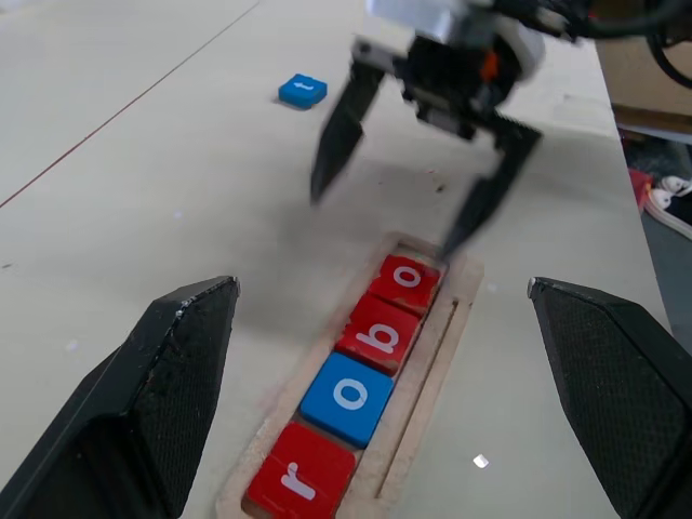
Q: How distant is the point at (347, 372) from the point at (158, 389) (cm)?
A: 13
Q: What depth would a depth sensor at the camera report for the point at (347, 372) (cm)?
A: 19
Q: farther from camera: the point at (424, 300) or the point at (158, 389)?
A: point at (424, 300)
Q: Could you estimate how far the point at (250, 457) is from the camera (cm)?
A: 16
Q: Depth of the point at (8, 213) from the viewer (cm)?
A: 25
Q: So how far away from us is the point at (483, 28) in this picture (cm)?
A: 16
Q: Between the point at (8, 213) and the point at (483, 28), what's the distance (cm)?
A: 27
